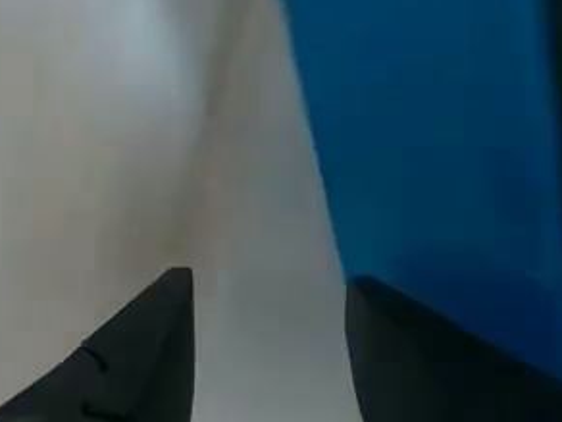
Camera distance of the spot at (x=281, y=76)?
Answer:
11.8 cm
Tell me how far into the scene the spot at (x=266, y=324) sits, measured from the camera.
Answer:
13.0 cm
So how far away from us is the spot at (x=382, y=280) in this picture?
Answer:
11.1 cm
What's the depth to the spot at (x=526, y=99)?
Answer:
9.3 cm
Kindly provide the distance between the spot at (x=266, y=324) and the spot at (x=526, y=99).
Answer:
6.7 cm
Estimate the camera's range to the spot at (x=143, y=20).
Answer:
10.5 cm
